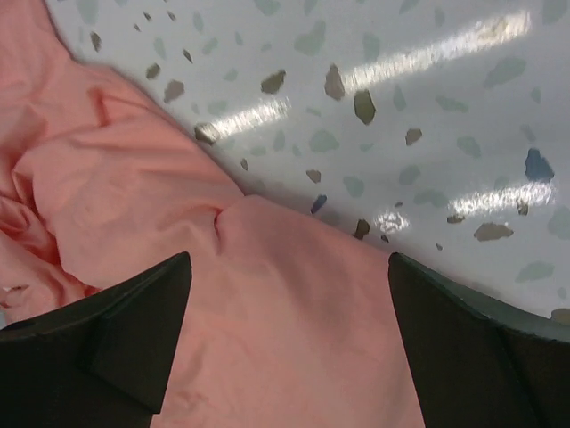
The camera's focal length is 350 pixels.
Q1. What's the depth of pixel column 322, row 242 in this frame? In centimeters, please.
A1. 22.5 cm

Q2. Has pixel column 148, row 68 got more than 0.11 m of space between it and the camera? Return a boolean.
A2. true

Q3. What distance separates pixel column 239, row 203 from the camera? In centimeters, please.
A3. 23.5 cm

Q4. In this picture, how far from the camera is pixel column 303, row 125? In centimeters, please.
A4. 22.8 cm

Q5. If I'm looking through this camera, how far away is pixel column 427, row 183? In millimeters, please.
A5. 216 mm

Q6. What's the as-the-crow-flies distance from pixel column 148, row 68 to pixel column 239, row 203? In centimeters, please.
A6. 12.0 cm

